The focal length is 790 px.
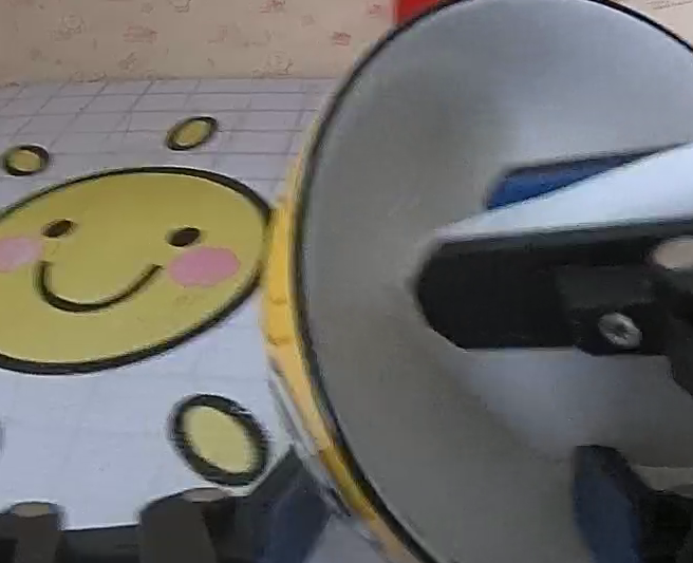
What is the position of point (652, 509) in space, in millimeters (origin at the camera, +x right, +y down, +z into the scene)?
(38, 29, 92)

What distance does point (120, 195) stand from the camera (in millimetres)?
288

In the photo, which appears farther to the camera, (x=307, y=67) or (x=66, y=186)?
(x=307, y=67)

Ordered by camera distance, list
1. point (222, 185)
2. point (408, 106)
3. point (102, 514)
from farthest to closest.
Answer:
point (222, 185) > point (102, 514) > point (408, 106)

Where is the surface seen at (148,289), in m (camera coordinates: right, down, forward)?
(-0.062, 0.003, 0.240)

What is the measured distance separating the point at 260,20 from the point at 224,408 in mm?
232

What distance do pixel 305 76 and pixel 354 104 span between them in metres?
0.276

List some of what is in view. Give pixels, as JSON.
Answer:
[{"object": "bowl", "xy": [370, 288]}]

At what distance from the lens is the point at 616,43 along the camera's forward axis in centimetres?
13.7

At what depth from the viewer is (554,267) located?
0.357 ft

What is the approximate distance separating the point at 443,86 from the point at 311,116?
215 mm

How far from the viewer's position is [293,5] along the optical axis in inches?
14.21

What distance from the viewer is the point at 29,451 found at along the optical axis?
186 mm

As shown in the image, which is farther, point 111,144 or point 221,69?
point 221,69

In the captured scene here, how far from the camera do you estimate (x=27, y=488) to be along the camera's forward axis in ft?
0.580

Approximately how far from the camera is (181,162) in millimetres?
309

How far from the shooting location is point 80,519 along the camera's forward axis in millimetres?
169
